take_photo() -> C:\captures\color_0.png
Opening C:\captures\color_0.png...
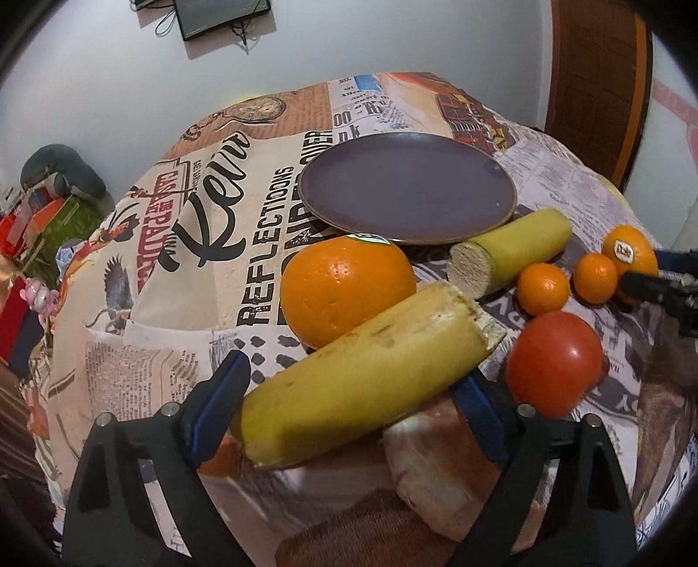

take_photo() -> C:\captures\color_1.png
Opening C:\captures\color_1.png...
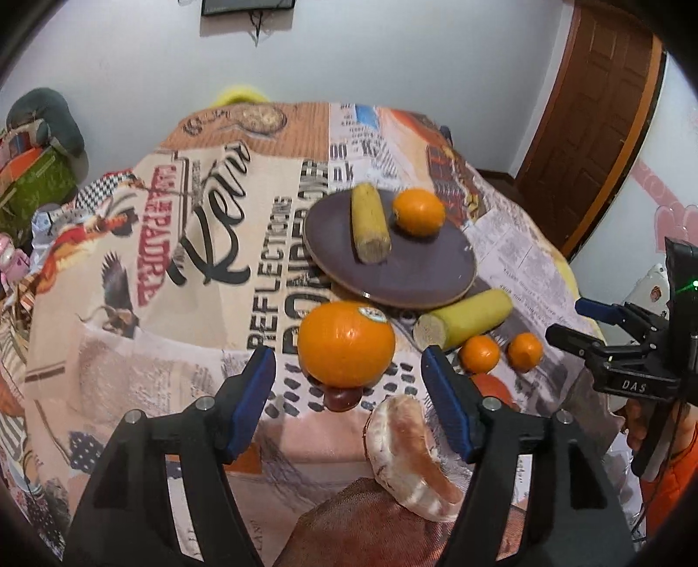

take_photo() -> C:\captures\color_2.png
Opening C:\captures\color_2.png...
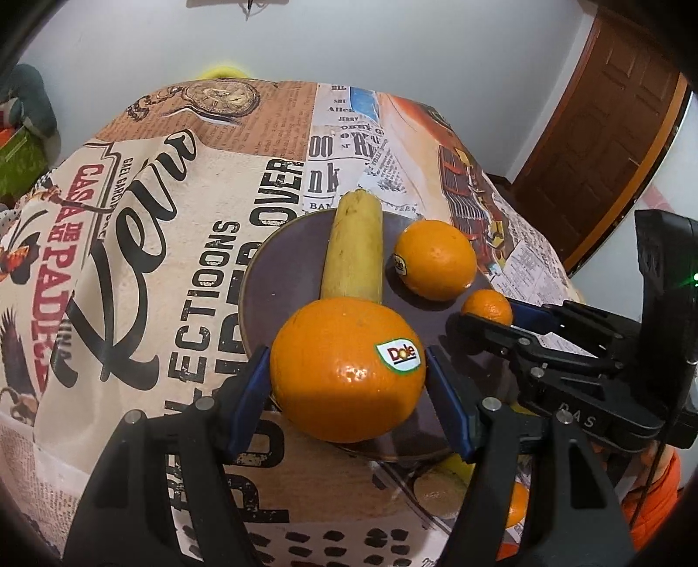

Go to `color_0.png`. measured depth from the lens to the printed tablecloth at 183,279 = 190 millimeters
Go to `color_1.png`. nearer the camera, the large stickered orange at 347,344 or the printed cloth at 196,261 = The large stickered orange
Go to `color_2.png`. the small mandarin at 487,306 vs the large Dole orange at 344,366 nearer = The large Dole orange
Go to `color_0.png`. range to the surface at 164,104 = 819 millimeters
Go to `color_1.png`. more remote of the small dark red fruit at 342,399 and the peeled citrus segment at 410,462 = The small dark red fruit
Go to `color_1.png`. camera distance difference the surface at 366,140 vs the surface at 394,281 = 201 millimeters
